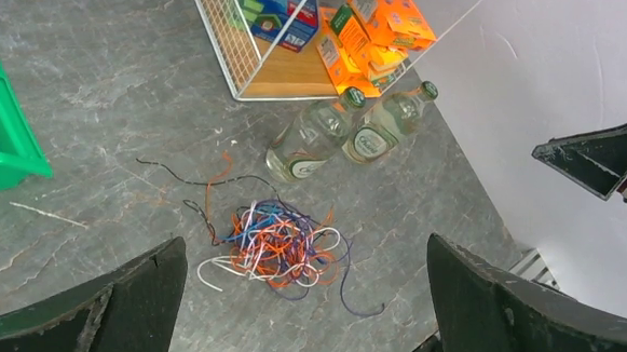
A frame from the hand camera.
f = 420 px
1. In a vertically flipped version of this photo, is the green divided bin at pixel (3, 127) on the left or right?
(A) right
(B) left
(B)
2. A card covers exactly one half of the image, right or left. Which half must it be if the green divided bin at pixel (3, 127) is showing?
(A) right
(B) left
(A)
